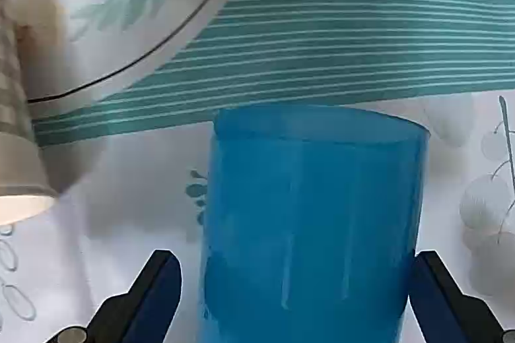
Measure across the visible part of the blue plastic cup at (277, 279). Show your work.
True size ≈ 5.6 cm
Edges: (202, 272), (407, 293)
Size in the image = √((407 - 202)² + (293 - 272)²) = 206 px
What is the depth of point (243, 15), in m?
0.16
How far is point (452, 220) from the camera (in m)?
0.18
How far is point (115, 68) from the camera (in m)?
0.14
